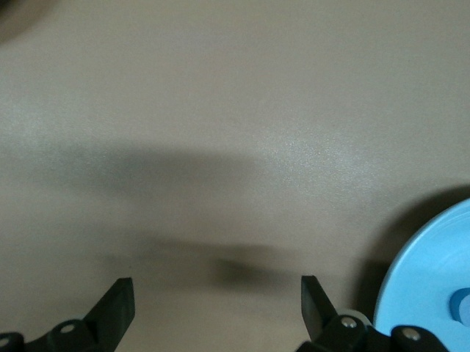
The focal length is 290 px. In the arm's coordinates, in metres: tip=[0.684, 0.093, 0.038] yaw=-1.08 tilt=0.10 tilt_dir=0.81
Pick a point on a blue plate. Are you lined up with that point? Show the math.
Blue plate: pixel (424, 291)
Where the gripper would land: (222, 258)
Offset right in the picture ~ 0.139 m
Offset up in the picture ~ -0.022 m
Picture right, in the arm's axes = (cos(yaw), sin(yaw)) = (cos(-1.08), sin(-1.08)) = (0.471, -0.882)
Picture up, in the arm's axes = (-sin(yaw), cos(yaw)) = (0.882, 0.471)
Move = offset right * picture right + offset up * picture up = 0.139 * (0.471, -0.882) + (-0.022) * (0.882, 0.471) = (0.046, -0.133) m
New position = tip + move = (0.684, 0.093) + (0.046, -0.133) = (0.730, -0.040) m
Distance to move = sqrt(0.046**2 + (-0.133)**2) = 0.141 m
Lined up (within 0.02 m)? 0.141 >= 0.02, so no
